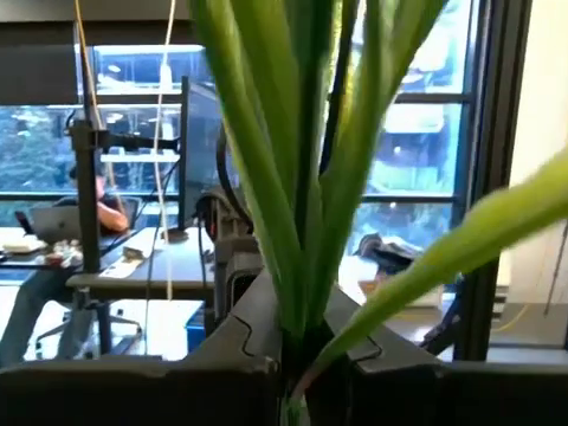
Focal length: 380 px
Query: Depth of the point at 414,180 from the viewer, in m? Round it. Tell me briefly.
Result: The camera sees the point at 414,180 at a depth of 3.5 m.
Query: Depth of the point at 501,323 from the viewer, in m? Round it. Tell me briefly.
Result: The camera sees the point at 501,323 at a depth of 3.0 m.
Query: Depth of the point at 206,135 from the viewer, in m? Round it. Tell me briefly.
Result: The camera sees the point at 206,135 at a depth of 0.9 m.
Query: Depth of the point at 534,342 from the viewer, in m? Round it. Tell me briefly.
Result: The camera sees the point at 534,342 at a depth of 2.7 m.
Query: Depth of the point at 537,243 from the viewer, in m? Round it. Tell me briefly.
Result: The camera sees the point at 537,243 at a depth of 3.1 m.
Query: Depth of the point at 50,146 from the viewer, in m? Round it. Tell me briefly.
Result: The camera sees the point at 50,146 at a depth of 3.2 m.
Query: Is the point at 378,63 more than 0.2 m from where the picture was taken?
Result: No.
